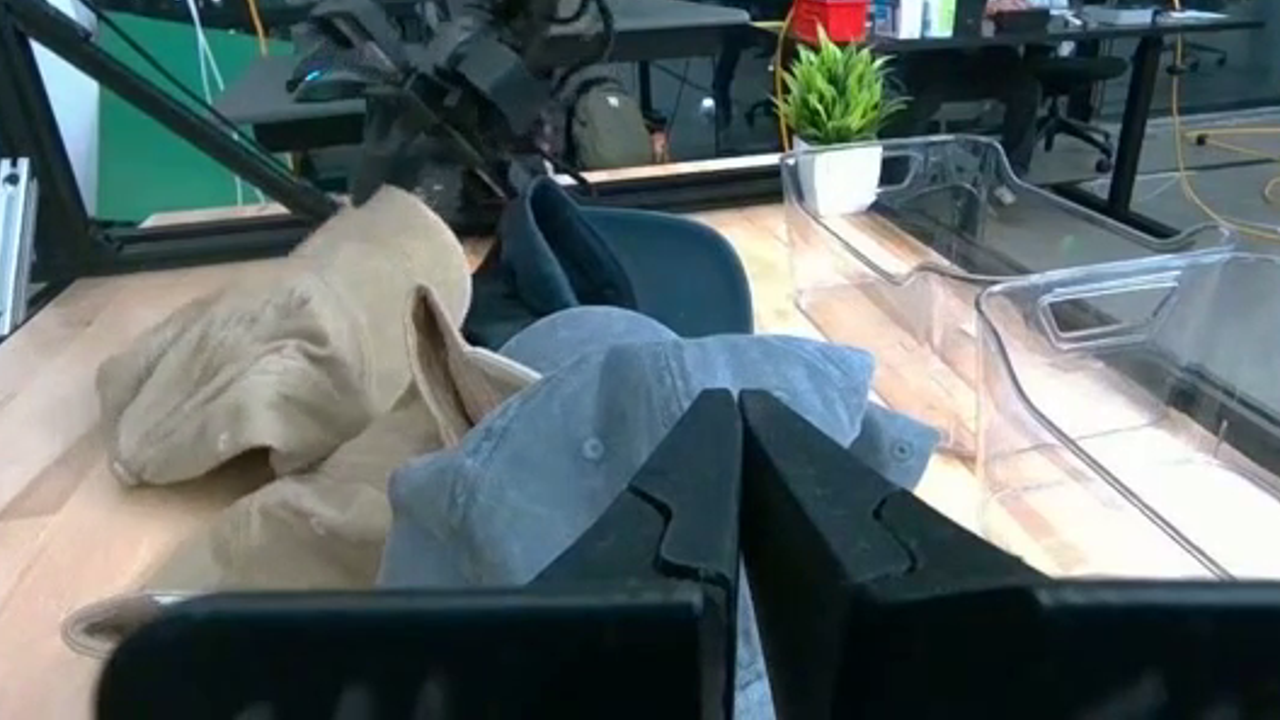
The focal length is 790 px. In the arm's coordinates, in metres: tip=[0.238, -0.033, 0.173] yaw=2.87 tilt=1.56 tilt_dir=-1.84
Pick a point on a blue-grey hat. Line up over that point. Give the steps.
Blue-grey hat: pixel (607, 430)
Going straight down, the gripper lands: below the picture
Gap right in the picture ~ -0.037 m
Gap up in the picture ~ 0.131 m
Picture right, in the arm's axes = (cos(yaw), sin(yaw)) = (cos(2.87), sin(2.87)) = (-0.963, 0.268)
Picture up, in the arm's axes = (-sin(yaw), cos(yaw)) = (-0.268, -0.963)
Move = gap right * picture right + gap up * picture up = -0.037 * (-0.963, 0.268) + 0.131 * (-0.268, -0.963) = (0.001, -0.136) m
Target = tip + move = (0.238, -0.033) + (0.001, -0.136) = (0.239, -0.169) m
Distance to move = sqrt(0.001**2 + (-0.136)**2) = 0.136 m
Lined up before the move (within 0.02 m)? 0.136 >= 0.02, so no
